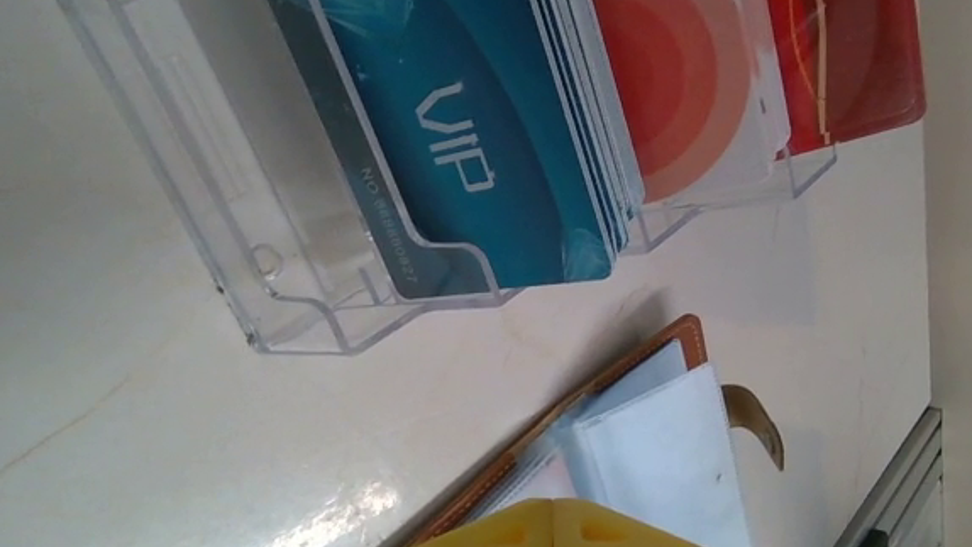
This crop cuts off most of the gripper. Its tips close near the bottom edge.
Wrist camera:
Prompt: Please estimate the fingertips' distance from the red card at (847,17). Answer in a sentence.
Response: The red card at (847,17) sits 11.4 cm from the gripper's fingertips.

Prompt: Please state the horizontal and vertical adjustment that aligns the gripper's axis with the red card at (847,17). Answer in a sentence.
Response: Aligning the claw with the red card at (847,17) in gripper coordinates takes 5.9 cm right and 6.3 cm up.

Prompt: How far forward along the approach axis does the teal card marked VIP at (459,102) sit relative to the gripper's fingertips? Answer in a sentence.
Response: Along the tool axis, the teal card marked VIP at (459,102) sits beyond the tool tip by 5.6 cm.

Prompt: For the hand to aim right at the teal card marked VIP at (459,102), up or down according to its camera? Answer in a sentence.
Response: Pointing the TCP at the teal card marked VIP at (459,102) means moving it in the image up.

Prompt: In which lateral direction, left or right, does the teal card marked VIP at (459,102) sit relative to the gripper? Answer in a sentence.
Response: The teal card marked VIP at (459,102) lies to the gripper's left.

